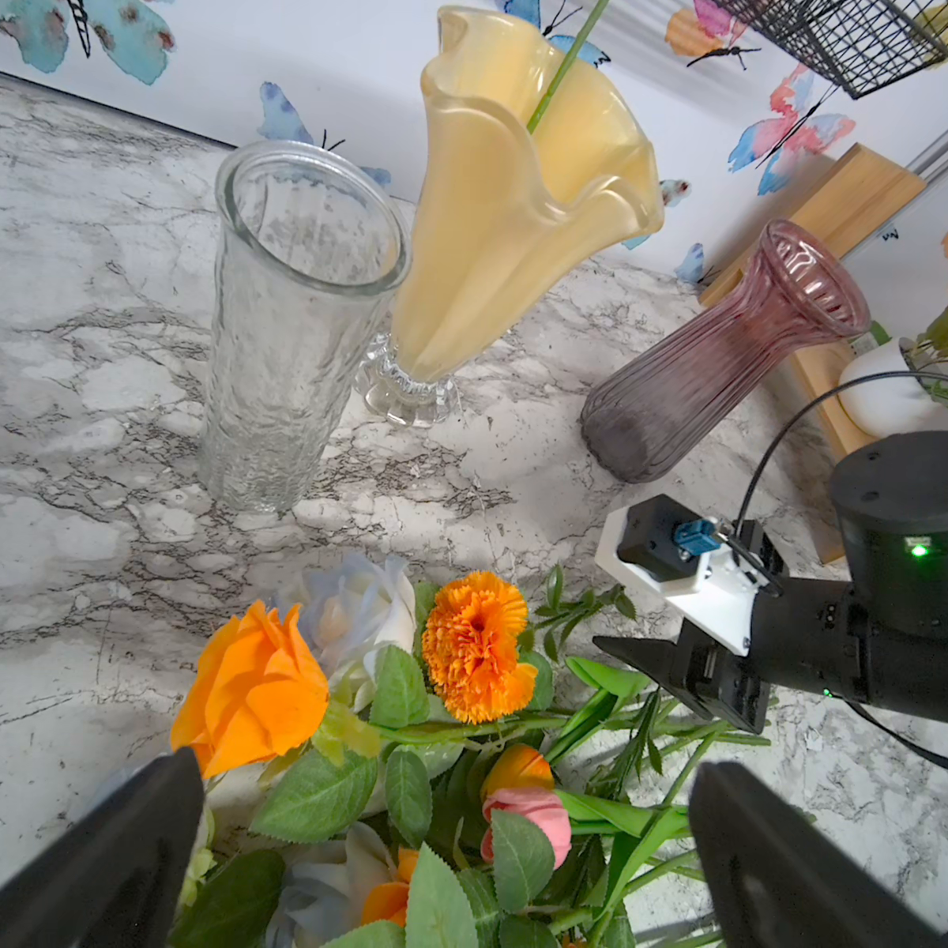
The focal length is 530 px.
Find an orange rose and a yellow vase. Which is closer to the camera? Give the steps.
Orange rose: at (253, 690), depth ≈ 20.1 cm
Yellow vase: at (509, 214), depth ≈ 24.9 cm
Compare the depths: 20.1 < 24.9
Closer: orange rose
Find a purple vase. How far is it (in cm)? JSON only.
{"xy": [721, 352], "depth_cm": 39.0}
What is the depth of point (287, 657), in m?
0.213
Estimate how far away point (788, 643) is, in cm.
25.3
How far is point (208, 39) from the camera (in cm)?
43.5
